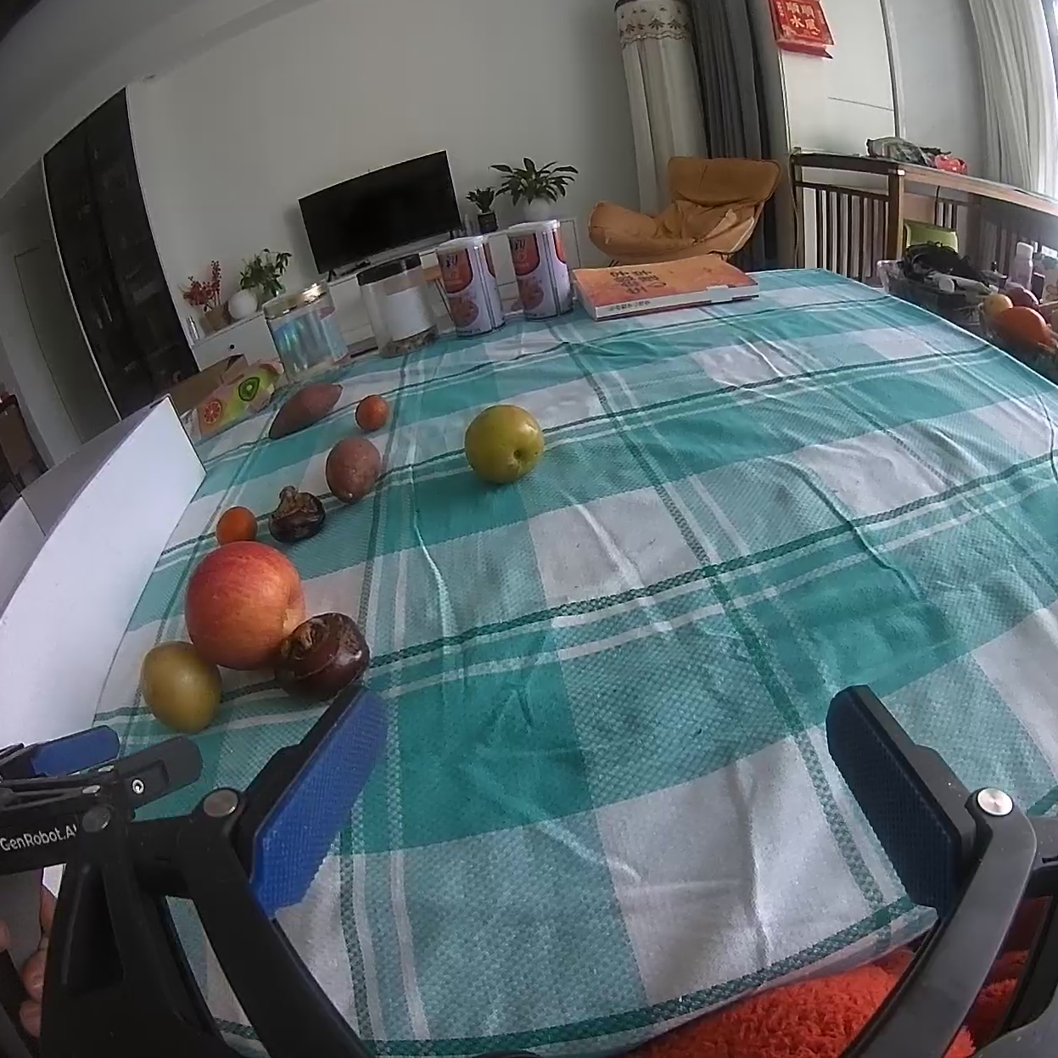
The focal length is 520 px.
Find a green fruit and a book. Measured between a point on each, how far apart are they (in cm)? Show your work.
Green fruit: pixel (503, 444), depth ≈ 30.2 cm
Book: pixel (664, 288), depth ≈ 55.1 cm
Gap across the image ≈ 26.6 cm
Depth gap = 55.1 - 30.2 = 24.9 cm
Distance = sqrt(gap across the image^2 + depth gap^2) = sqrt(26.6^2 + 24.9^2) = 36.4 cm
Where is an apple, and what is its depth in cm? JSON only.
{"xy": [244, 605], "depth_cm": 19.4}
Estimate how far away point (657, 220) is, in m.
2.02
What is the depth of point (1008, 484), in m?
0.26
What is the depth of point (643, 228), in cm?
194.2
